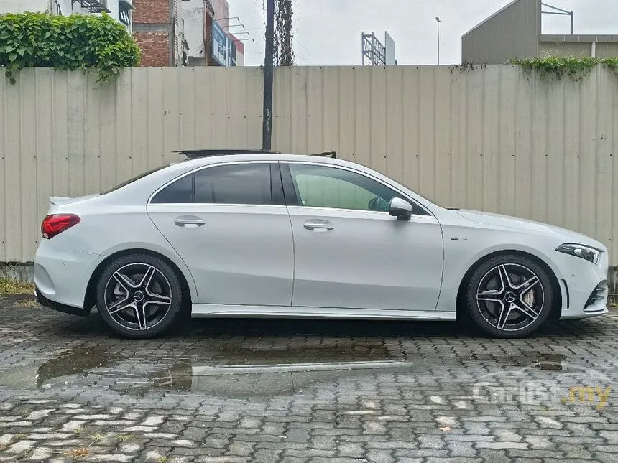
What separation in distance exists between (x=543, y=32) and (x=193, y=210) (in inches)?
432

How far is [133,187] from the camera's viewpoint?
23.4ft

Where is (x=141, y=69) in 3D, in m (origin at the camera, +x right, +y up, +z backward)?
(-1.92, 1.86, -9.93)

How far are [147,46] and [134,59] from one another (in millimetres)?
39558

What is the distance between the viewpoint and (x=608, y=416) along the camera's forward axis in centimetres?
461

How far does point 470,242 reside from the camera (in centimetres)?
699

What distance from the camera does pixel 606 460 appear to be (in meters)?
3.88

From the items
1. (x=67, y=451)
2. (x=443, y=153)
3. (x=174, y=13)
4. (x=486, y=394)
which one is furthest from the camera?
(x=174, y=13)

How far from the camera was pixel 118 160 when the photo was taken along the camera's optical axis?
32.5 feet

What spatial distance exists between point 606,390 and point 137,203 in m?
3.87

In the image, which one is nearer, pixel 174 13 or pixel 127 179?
pixel 127 179

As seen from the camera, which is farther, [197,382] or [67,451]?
[197,382]

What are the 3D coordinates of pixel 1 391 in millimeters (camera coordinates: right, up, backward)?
(-1839, -957, -5164)

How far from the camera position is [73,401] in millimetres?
4906

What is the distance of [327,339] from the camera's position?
7.11m

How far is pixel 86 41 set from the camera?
10023 mm

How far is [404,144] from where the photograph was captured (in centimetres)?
976

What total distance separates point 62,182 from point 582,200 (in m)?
5.91

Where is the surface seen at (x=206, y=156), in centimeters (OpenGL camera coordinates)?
(-87, 64, -737)

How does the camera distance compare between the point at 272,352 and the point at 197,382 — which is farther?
the point at 272,352

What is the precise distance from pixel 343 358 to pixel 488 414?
5.64 feet

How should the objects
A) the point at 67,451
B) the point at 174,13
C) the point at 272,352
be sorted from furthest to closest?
the point at 174,13 > the point at 272,352 > the point at 67,451

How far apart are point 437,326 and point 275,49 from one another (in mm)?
4226
